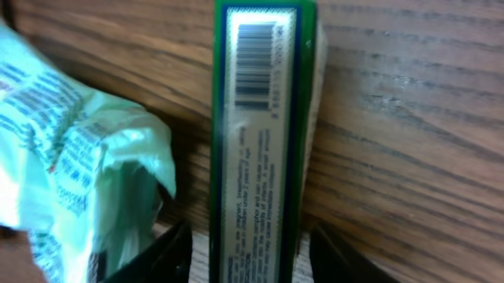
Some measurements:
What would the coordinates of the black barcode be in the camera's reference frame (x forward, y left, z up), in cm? [6.6, -0.1, 2.5]
